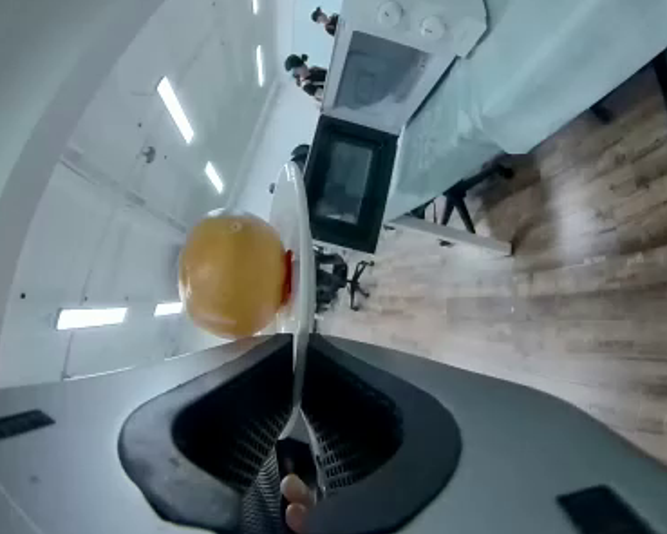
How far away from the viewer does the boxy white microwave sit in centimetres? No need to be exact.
about 47 centimetres
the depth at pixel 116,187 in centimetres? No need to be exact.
about 256 centimetres
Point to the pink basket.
pink basket not found
